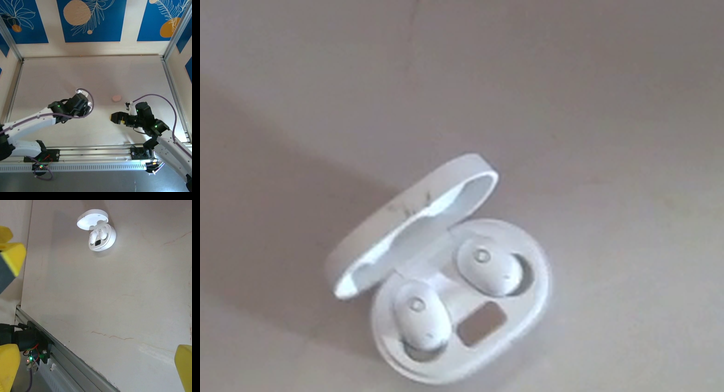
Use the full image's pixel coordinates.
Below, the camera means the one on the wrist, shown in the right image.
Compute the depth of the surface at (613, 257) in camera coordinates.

around 24.8 centimetres

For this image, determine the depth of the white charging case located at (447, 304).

around 22.6 centimetres

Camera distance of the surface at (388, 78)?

around 27.0 centimetres

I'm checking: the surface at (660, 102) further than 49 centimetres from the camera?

no

